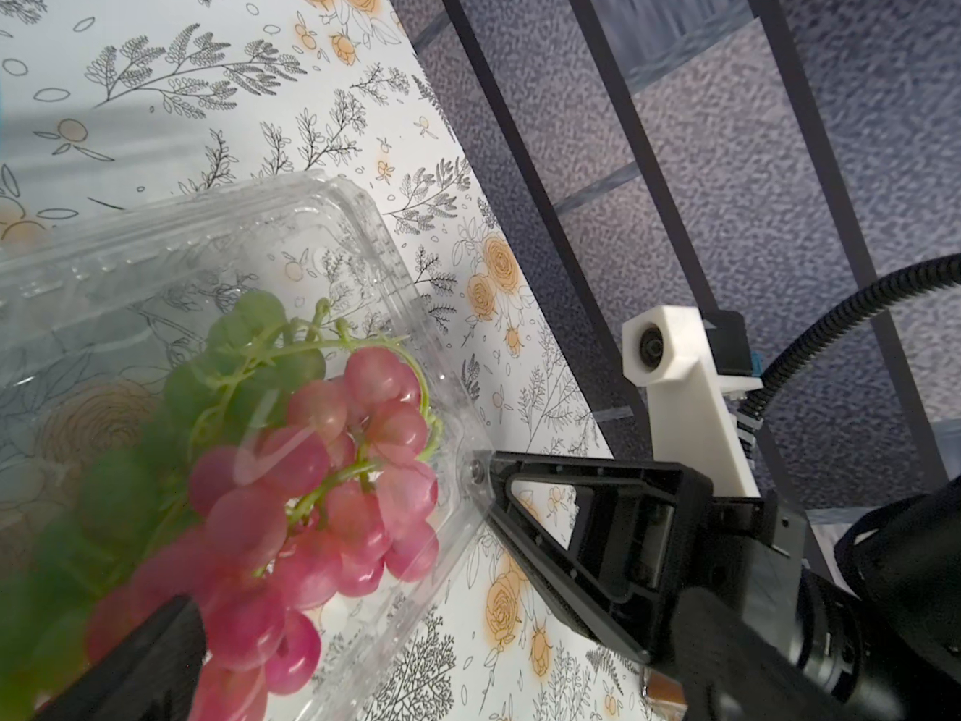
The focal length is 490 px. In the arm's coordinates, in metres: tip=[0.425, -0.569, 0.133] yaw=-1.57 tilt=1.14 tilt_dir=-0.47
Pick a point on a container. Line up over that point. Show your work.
Container: at (377, 260)
Spot straight below the gripper: (209, 609)
Gap right in the image ~ 0.055 m
Gap up in the image ~ 0.155 m
Image right, in the arm's axes = (cos(yaw), sin(yaw)) = (cos(-1.57), sin(-1.57)) = (0.001, -1.000)
Image up, in the arm's axes = (-sin(yaw), cos(yaw)) = (1.000, 0.001)
Move = gap right * image right + gap up * image up = 0.055 * (0.001, -1.000) + 0.155 * (1.000, 0.001) = (0.155, -0.055) m
New position = tip + move = (0.425, -0.569) + (0.155, -0.055) = (0.580, -0.624) m
Distance to move = sqrt(0.155**2 + (-0.055)**2) = 0.164 m
Already lined up (within 0.02 m)? 0.164 >= 0.02, so no
